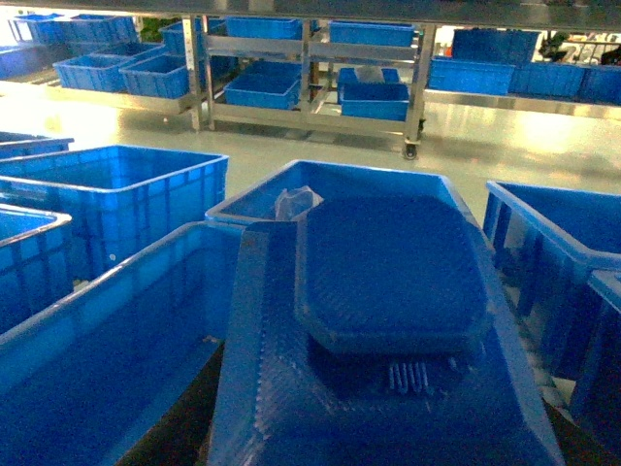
[request] Is the spot at pixel (18, 406) farther from the camera than the spot at pixel (7, 181)? Reply YES or NO.
[reply] NO
[request] I want to know how far the spot at pixel (368, 369) is from the camera. Give it in centimeters.
[reply] 6.0
[request] Depth of the spot at pixel (208, 346) from the viewer, in centimeters?
[reply] 48.6
[request] Which of the spot at pixel (67, 183) and the spot at pixel (338, 256) is at the greater distance from the camera?
[reply] spot at pixel (67, 183)
[request] What's the distance between the spot at pixel (368, 369) and the spot at pixel (67, 183), in centimeters?
[reply] 96.8
